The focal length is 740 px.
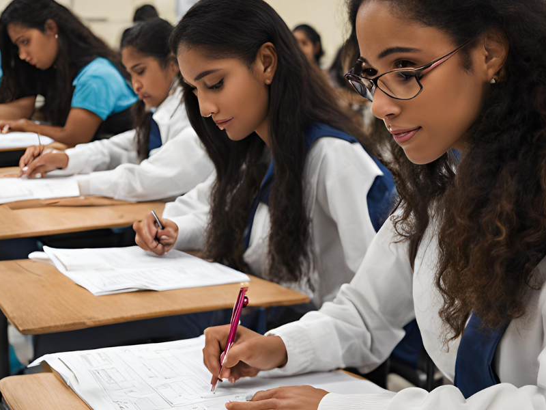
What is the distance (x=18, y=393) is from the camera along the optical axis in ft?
3.58

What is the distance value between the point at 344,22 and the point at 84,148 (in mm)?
1952

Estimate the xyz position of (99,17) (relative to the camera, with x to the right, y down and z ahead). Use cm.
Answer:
(-178, -193, 762)

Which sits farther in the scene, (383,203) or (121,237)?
(121,237)

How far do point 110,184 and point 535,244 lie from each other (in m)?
1.90

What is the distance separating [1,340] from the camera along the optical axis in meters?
1.59

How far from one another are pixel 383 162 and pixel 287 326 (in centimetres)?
70

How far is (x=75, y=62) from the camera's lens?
3679 mm

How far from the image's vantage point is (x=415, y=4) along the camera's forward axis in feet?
2.99

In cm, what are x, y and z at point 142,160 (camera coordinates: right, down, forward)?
(-54, -19, 307)

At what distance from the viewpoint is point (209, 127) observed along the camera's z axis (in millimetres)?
1919

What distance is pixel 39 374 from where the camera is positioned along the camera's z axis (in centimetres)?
117

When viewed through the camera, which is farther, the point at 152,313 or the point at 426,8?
the point at 152,313

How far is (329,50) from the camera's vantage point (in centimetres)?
922

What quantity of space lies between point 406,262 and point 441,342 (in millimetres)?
193

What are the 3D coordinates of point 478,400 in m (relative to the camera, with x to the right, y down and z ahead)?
(0.24, 0.23, 0.87)

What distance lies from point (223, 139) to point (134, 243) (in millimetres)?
572

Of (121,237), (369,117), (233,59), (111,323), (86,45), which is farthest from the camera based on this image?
(369,117)

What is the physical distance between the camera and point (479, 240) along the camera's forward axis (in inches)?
34.6

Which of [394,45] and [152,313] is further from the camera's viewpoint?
[152,313]

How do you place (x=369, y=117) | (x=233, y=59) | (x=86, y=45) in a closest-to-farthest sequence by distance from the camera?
(x=233, y=59), (x=86, y=45), (x=369, y=117)

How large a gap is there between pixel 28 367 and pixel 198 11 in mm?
890

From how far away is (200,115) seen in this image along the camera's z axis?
6.34ft
